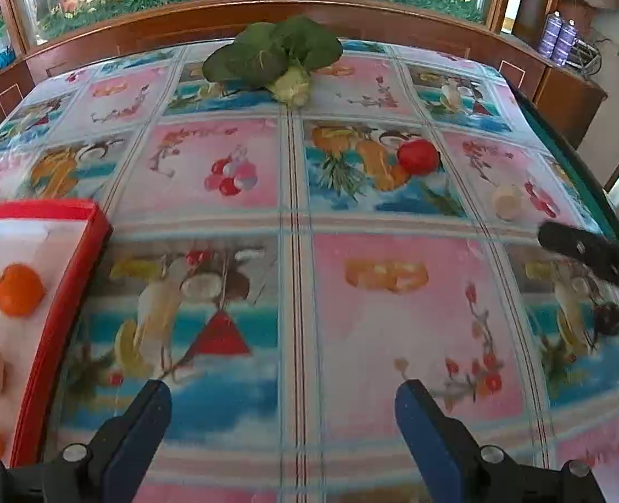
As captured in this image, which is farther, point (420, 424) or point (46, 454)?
point (46, 454)

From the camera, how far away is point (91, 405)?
136mm

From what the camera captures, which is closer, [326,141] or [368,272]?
[368,272]

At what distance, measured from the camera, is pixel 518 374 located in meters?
0.163

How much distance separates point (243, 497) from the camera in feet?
0.390

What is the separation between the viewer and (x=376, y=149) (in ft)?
0.917

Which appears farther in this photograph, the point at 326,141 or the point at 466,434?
the point at 326,141

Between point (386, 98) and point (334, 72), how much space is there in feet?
0.243

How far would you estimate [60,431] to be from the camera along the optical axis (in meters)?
0.123

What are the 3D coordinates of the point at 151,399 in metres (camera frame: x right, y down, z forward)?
(-0.047, 0.044, 0.086)

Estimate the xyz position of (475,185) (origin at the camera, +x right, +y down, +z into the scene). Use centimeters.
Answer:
(14.4, -6.0, 26.5)

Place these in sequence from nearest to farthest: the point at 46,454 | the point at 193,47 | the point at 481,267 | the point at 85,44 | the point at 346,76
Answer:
1. the point at 46,454
2. the point at 481,267
3. the point at 346,76
4. the point at 193,47
5. the point at 85,44

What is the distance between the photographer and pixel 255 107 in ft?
1.029

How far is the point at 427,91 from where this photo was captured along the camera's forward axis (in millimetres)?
370

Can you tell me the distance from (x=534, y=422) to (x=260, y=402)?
15.8cm

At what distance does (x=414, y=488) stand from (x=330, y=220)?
16.7cm

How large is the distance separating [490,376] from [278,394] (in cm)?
12.0

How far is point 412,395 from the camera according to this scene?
9.5cm

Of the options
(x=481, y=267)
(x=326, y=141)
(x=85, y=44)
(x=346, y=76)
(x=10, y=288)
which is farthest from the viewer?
(x=85, y=44)

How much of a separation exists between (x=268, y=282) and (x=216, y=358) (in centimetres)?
5.3

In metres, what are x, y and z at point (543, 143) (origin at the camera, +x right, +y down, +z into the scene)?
(0.306, -0.151, 0.349)

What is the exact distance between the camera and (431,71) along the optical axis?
1.275 ft
